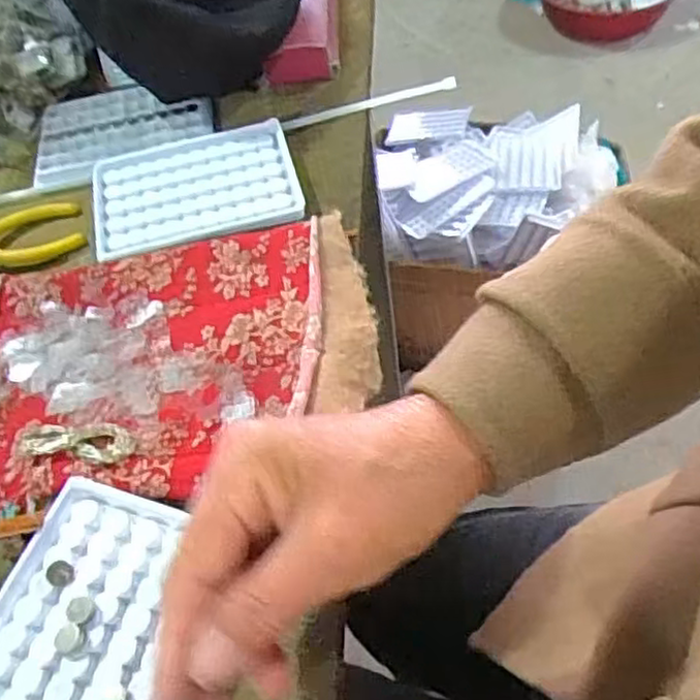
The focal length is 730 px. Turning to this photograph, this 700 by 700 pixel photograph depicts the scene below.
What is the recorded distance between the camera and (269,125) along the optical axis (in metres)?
0.496

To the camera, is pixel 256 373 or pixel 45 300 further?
pixel 45 300

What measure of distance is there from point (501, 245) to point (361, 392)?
2.143ft

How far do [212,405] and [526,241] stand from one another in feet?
2.148

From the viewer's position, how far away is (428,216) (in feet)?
3.217

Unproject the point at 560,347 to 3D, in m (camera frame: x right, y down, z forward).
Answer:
(0.075, -0.001, 0.259)

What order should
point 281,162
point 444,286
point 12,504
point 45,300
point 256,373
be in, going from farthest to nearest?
point 444,286
point 281,162
point 45,300
point 256,373
point 12,504

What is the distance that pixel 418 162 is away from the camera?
3.397ft

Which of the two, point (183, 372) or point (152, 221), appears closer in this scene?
point (183, 372)

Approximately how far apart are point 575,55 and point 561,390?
1.664 m

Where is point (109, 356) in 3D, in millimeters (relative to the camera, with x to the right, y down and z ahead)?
(-129, 4, 392)

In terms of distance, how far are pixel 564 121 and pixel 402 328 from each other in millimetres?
373

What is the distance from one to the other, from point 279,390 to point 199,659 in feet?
0.517

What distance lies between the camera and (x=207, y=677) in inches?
8.85

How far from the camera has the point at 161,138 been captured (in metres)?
0.510

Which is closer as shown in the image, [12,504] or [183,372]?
[12,504]

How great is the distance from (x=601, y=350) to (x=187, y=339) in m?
0.223

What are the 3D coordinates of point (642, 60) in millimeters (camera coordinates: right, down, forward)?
(664, -657, 1658)

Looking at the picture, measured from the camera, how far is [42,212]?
48.8 cm

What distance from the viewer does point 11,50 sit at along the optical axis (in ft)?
1.705

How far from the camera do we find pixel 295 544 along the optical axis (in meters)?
0.228

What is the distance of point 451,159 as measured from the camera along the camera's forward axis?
40.60 inches

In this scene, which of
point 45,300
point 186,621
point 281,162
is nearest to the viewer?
point 186,621
